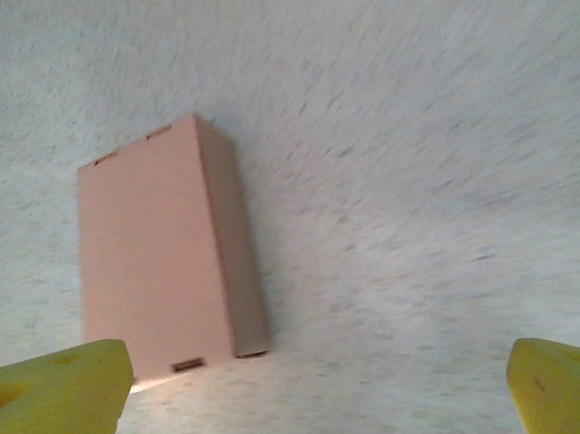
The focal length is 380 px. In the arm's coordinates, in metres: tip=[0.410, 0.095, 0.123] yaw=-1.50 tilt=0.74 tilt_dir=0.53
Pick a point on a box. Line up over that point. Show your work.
Box: at (171, 288)
Going straight down, the gripper lands at: (404, 321)
Gap right in the picture ~ -0.118 m
Gap up in the picture ~ 0.018 m
Picture right, in the arm's axes = (cos(yaw), sin(yaw)) = (cos(-1.50), sin(-1.50)) = (0.071, -0.997)
Picture up, in the arm's axes = (-sin(yaw), cos(yaw)) = (0.997, 0.071)
Move = gap right * picture right + gap up * picture up = -0.118 * (0.071, -0.997) + 0.018 * (0.997, 0.071) = (0.010, 0.119) m
Target = tip + move = (0.410, 0.095) + (0.010, 0.119) = (0.420, 0.214) m
Length of the move = sqrt(0.010**2 + 0.119**2) = 0.119 m
Lined up before moving (within 0.02 m)? 0.119 >= 0.02, so no
